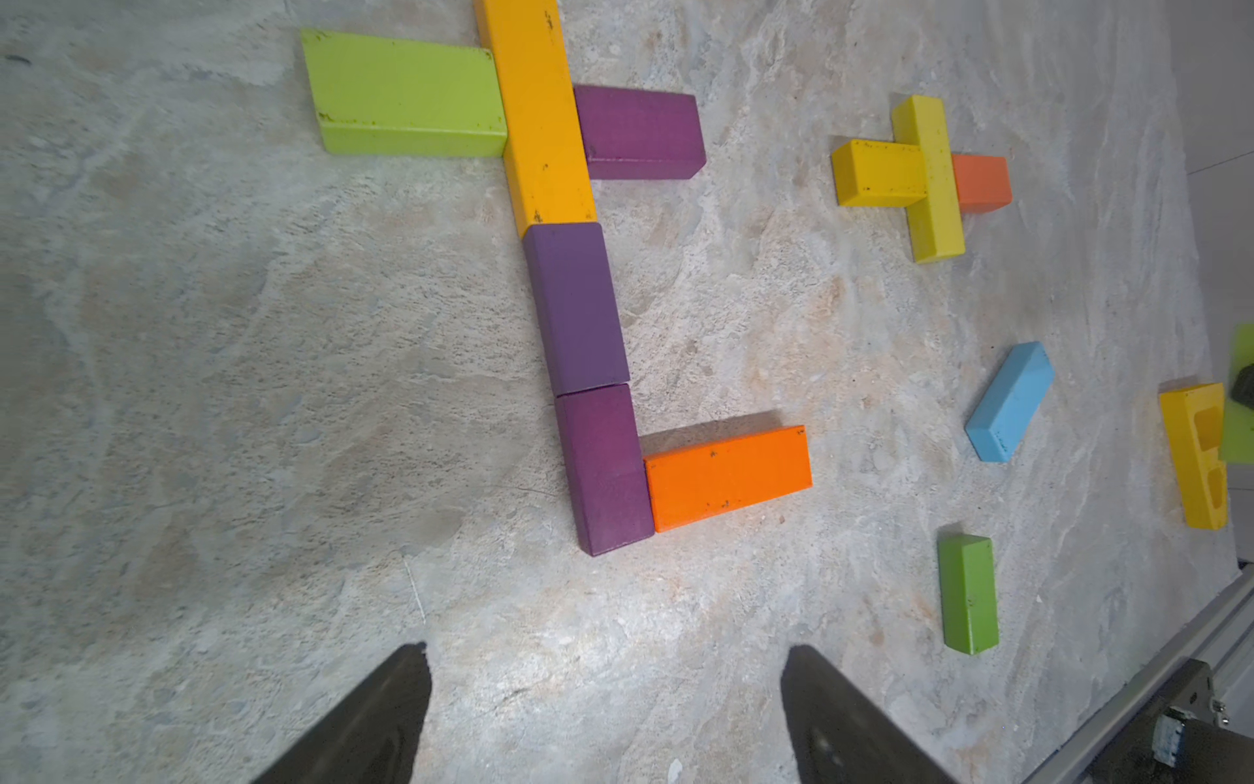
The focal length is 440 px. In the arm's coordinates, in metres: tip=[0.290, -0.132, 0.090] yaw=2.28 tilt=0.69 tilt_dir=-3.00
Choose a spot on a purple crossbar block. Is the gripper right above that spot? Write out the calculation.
Purple crossbar block: at (568, 262)
Going straight down, the gripper lands at: (527, 574)
Error right in the image ~ 0.009 m
Error up in the image ~ 0.108 m
Image right, in the arm's axes = (cos(yaw), sin(yaw)) = (cos(2.28), sin(2.28)) = (-0.651, 0.759)
Image up, in the arm's axes = (-sin(yaw), cos(yaw)) = (-0.759, -0.651)
Move = error right * image right + error up * image up = 0.009 * (-0.651, 0.759) + 0.108 * (-0.759, -0.651) = (-0.088, -0.063) m
New position = tip + move = (0.290, -0.132) + (-0.088, -0.063) = (0.202, -0.195) m
Length of the move = sqrt((-0.088)**2 + (-0.063)**2) = 0.108 m
Lined up (within 0.02 m)? 0.108 >= 0.02, so no
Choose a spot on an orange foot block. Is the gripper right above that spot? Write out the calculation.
Orange foot block: at (707, 480)
Going straight down, the gripper lands at: (527, 574)
Error right in the image ~ 0.071 m
Error up in the image ~ 0.031 m
Image right, in the arm's axes = (cos(yaw), sin(yaw)) = (cos(2.28), sin(2.28)) = (-0.651, 0.759)
Image up, in the arm's axes = (-sin(yaw), cos(yaw)) = (-0.759, -0.651)
Move = error right * image right + error up * image up = 0.071 * (-0.651, 0.759) + 0.031 * (-0.759, -0.651) = (-0.070, 0.034) m
New position = tip + move = (0.290, -0.132) + (-0.070, 0.034) = (0.220, -0.098) m
Length of the move = sqrt((-0.070)**2 + 0.034**2) = 0.078 m
Lined up (within 0.02 m)? 0.078 >= 0.02, so no
